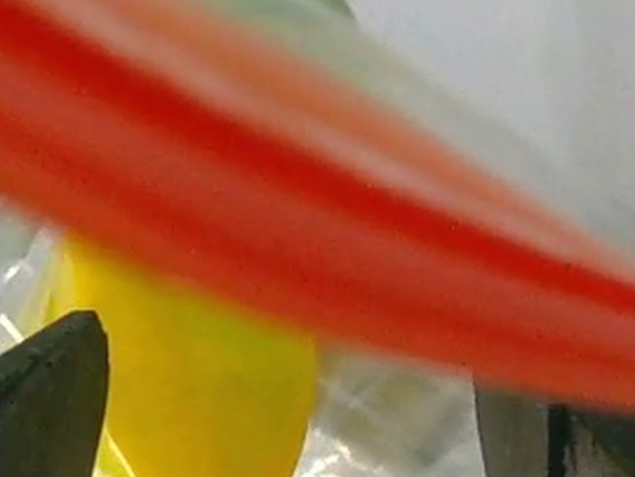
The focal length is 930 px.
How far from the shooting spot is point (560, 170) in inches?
6.16

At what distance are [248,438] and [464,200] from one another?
0.184ft

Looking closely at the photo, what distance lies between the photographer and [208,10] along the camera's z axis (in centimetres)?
18.5

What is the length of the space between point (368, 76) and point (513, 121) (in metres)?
0.030

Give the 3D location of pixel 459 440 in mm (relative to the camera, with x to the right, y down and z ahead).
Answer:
(28, 40, 184)

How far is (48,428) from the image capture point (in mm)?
121

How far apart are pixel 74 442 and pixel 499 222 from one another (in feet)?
0.258

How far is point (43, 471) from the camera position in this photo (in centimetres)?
11.9

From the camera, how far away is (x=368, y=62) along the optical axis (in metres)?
0.173

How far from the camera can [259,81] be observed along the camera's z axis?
0.575 ft

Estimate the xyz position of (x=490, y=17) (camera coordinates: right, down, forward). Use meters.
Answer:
(0.030, -0.038, 0.158)

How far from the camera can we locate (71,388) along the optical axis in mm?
132

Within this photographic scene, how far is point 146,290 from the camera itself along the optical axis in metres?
0.159

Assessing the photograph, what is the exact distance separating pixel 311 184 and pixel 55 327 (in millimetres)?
53

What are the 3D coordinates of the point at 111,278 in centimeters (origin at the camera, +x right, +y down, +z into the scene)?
(-3.6, 0.7, 16.1)

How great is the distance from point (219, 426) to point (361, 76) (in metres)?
0.070

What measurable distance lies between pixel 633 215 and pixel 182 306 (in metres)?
0.077

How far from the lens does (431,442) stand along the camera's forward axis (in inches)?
7.43
